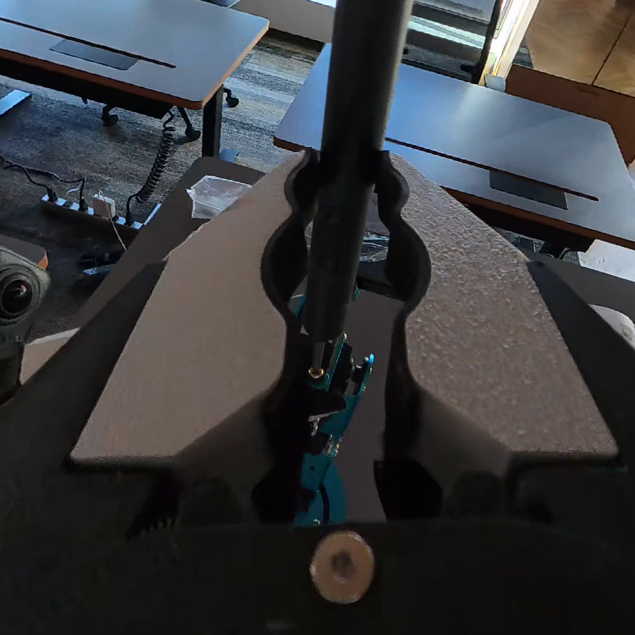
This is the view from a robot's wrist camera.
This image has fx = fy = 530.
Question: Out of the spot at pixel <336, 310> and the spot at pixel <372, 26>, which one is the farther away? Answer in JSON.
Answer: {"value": "spot at pixel <336, 310>"}

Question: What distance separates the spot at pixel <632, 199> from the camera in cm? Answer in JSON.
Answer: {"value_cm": 165.7}

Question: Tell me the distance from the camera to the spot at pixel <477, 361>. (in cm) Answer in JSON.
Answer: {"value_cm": 7.7}

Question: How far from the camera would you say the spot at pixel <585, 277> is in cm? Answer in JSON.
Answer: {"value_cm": 79.6}

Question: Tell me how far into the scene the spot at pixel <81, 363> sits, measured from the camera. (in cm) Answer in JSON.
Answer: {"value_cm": 8.1}

